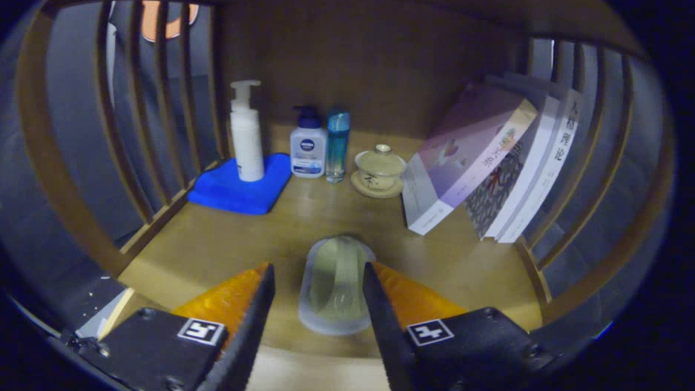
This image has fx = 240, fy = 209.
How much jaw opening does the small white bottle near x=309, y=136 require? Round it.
6cm
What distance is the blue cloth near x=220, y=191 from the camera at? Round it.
33cm
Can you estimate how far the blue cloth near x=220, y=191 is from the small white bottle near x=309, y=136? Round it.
17cm
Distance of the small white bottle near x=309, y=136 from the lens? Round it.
37cm
